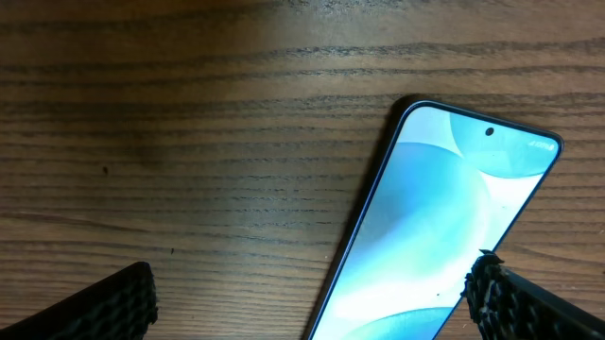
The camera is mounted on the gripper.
Input: how far away is the spot at 213,230 from the camera in this shot
A rough figure will do.
Output: 0.13 m.
Input: So how far away from us is the spot at 546,118 in this picture? A rough figure will do.
Output: 0.13 m.
Input: Is the spot at 269,268 at less than 0.089 m from the camera? Return a boolean.
Output: False
Input: Estimate depth: the spot at 526,79. A rough figure will do.
Output: 0.12 m.
Input: Quick one: depth of the spot at 172,118? A rough figure will do.
Output: 0.11 m.
